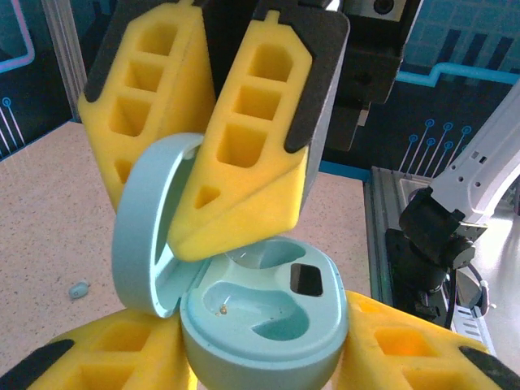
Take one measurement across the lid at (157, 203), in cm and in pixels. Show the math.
Physical size ~ 3.5 cm
Edge pixels: (157, 141), (157, 315)
Size in the image = 315 - 141 = 174 px
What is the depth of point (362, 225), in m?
0.562
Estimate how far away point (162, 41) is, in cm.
8.7
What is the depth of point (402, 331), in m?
0.066
